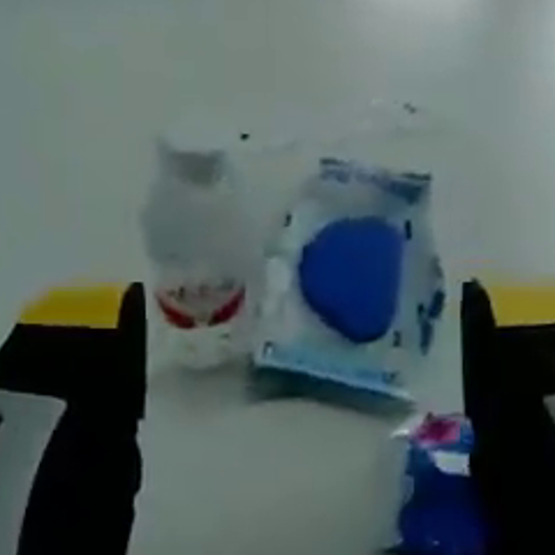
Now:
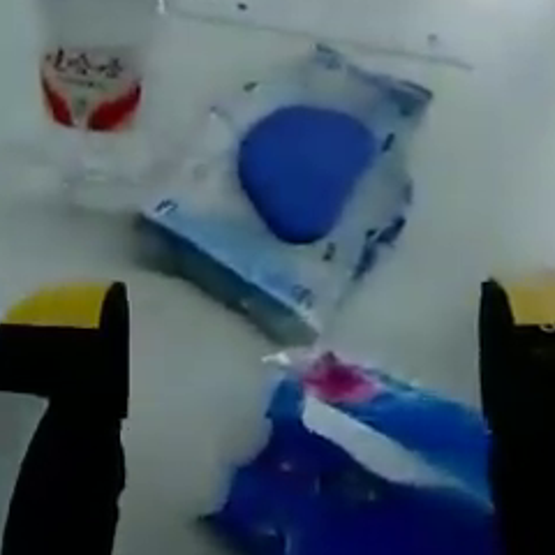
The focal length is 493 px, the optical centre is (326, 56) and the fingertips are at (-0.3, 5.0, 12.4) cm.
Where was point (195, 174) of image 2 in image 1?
[276, 312]
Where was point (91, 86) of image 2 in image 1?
[207, 301]
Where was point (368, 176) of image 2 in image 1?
[405, 266]
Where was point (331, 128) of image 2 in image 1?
[362, 234]
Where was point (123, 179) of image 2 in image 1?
[236, 344]
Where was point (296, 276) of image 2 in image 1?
[381, 367]
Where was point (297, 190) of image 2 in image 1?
[356, 298]
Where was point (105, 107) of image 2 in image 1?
[220, 310]
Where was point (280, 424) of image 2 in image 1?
[419, 476]
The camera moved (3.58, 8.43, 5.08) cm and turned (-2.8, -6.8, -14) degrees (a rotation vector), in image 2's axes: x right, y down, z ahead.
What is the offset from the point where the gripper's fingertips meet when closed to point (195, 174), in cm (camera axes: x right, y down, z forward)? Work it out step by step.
Same point in image 1: (276, 312)
Lens distortion: too large to triangulate
Depth ≈ 27.0 cm
Right of the camera ≈ -7.5 cm
Down from the camera ≈ 6.8 cm
Offset = (right, down, depth) − fingertips = (-7.5, 6.8, 27.0) − (-0.3, 5.0, 12.4) = (-7.2, 1.8, 14.6) cm
Between the fingers? no
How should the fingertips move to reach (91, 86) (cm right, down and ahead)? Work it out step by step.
Same point in image 1: (207, 301)
Lens distortion: too large to triangulate
Depth ≈ 18.2 cm
Right of the camera ≈ -9.5 cm
Down from the camera ≈ 1.2 cm
Offset = (right, down, depth) − fingertips = (-9.5, 1.2, 18.2) − (-0.3, 5.0, 12.4) = (-9.2, -3.8, 5.8) cm
Between the fingers? no
